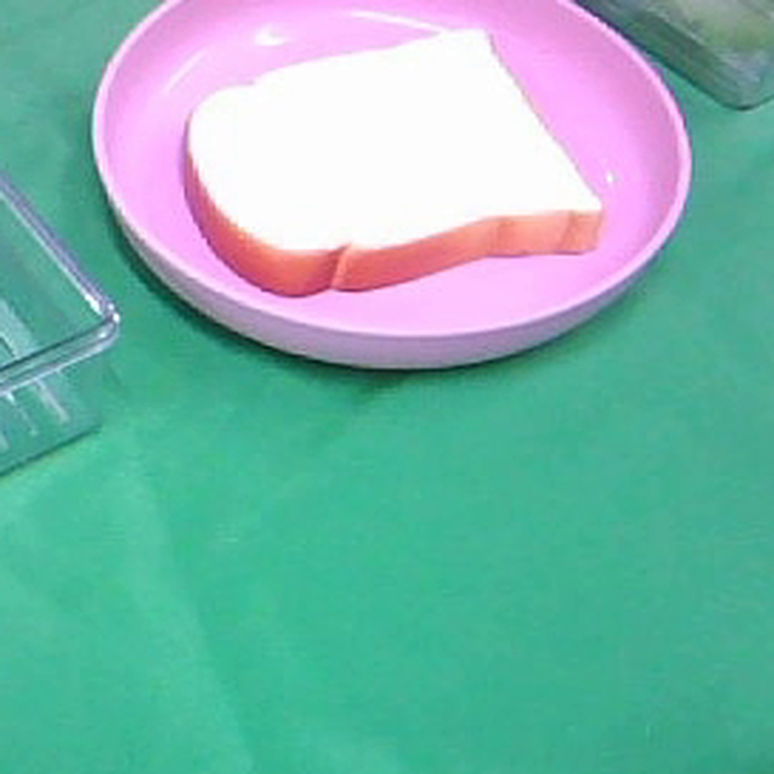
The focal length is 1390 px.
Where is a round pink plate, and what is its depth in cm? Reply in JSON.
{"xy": [253, 18], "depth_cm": 55.2}
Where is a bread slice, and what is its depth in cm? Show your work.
Location: (358, 171)
Opposite edges: (190, 198), (551, 135)
Size in pixels = sqrt((551 - 190)**2 + (198 - 135)**2) = 366 px
Physical size ~ 13.2 cm
Depth = focal length * physical size / size in pixels = 1390 * 13.2 / 366 = 50.1 cm
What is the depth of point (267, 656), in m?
0.405
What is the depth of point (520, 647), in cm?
40.9
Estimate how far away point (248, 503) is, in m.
0.437
